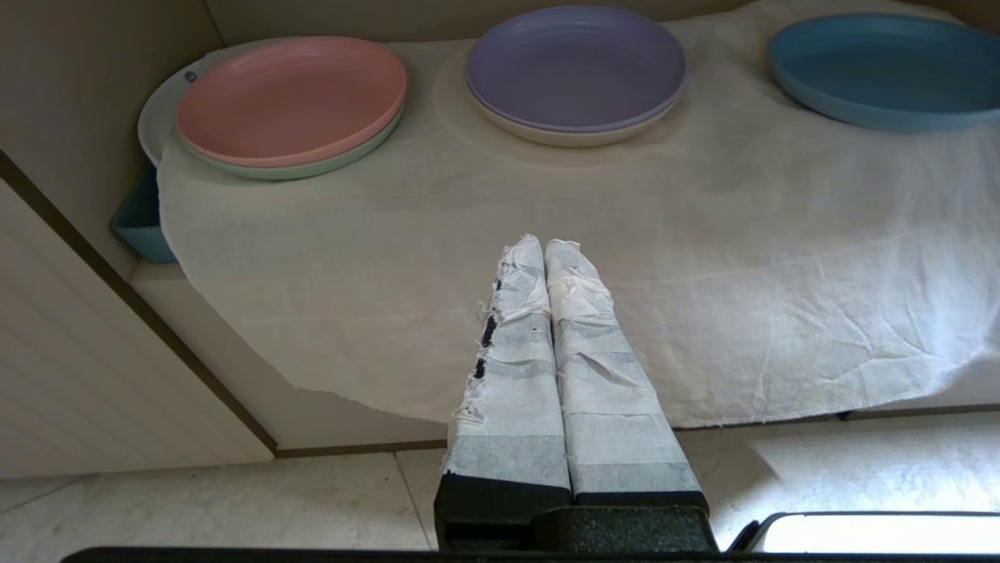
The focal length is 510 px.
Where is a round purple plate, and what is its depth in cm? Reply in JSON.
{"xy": [574, 69], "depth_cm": 48.9}
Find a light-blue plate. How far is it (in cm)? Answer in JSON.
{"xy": [897, 73], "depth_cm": 46.8}
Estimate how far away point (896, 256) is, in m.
0.415
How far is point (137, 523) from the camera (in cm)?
72.8
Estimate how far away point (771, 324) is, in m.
0.422
